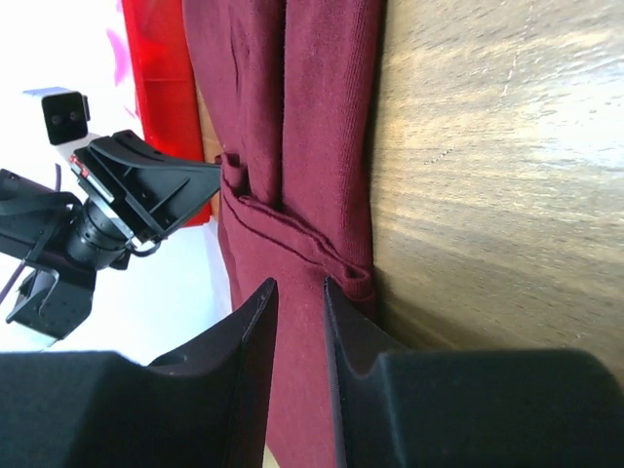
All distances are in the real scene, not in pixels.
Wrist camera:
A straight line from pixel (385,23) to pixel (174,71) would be 48 centimeters long.
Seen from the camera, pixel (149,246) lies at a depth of 40 centimeters.
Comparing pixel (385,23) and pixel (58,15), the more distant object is pixel (58,15).
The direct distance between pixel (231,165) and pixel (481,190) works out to 20 centimeters.
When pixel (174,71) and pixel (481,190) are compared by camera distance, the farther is pixel (174,71).
